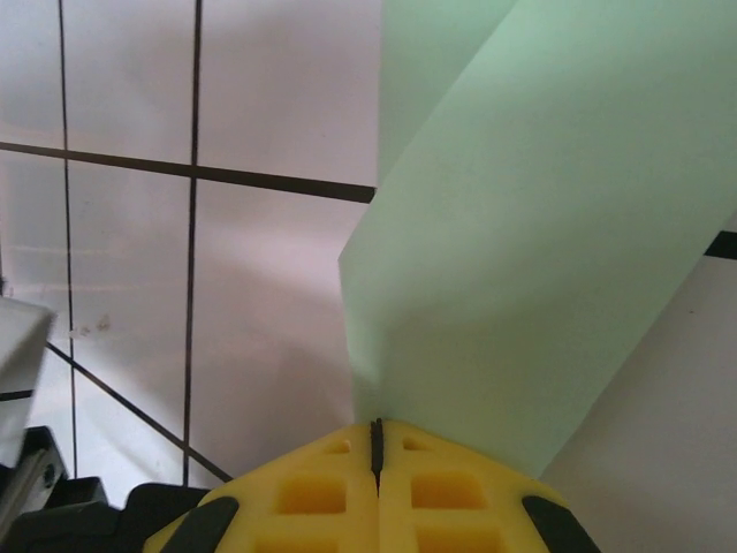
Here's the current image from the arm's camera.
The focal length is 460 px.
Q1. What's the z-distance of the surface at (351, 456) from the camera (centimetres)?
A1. 7.5 centimetres.

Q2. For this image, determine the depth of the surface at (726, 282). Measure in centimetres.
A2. 6.8 centimetres.

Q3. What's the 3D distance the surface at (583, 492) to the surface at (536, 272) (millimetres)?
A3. 46 millimetres.

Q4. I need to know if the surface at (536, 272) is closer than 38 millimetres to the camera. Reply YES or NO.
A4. NO.

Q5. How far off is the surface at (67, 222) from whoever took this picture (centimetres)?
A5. 20.9 centimetres.

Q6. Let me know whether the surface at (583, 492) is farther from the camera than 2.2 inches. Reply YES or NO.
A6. YES.

